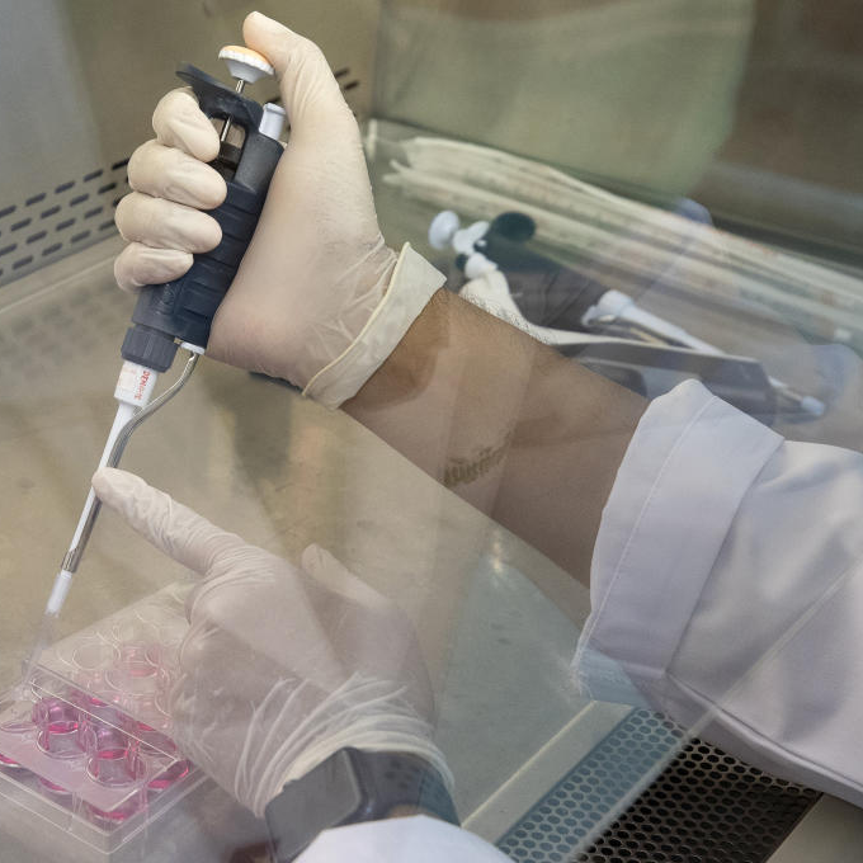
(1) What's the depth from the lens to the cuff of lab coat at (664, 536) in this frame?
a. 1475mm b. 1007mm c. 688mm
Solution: c
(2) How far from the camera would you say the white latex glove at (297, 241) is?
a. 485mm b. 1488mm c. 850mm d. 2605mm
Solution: c
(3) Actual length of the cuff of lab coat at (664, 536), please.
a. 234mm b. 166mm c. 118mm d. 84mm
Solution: c
